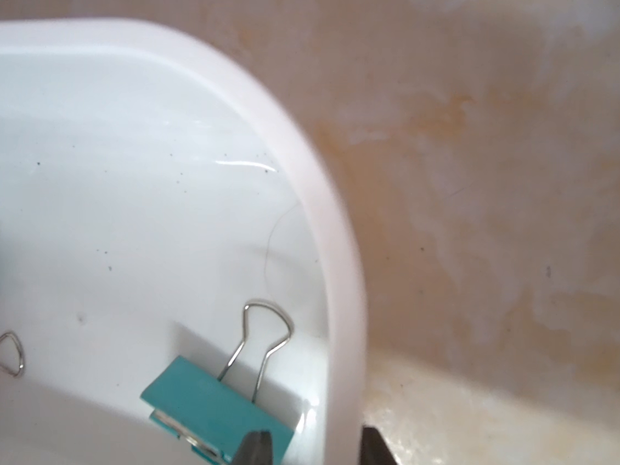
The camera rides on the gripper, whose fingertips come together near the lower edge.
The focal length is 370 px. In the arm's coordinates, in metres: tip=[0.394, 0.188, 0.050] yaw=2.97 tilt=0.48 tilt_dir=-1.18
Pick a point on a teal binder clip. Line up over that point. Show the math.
Teal binder clip: pixel (214, 403)
Going straight down, the gripper lands at: (334, 394)
Offset right in the image ≈ -0.044 m
Offset up in the image ≈ -0.006 m
Image right, in the arm's axes = (cos(yaw), sin(yaw)) = (cos(2.97), sin(2.97)) = (-0.985, 0.171)
Image up, in the arm's axes = (-sin(yaw), cos(yaw)) = (-0.171, -0.985)
Move = offset right × image right + offset up × image up = -0.044 × (-0.985, 0.171) + (-0.006) × (-0.171, -0.985) = (0.044, -0.002) m
New position = tip + move = (0.394, 0.188) + (0.044, -0.002) = (0.438, 0.186) m
Distance to move = √(0.044² + (-0.002)²) = 0.044 m
Lined up before the move (within 0.02 m)? 0.044 ≥ 0.02, so no
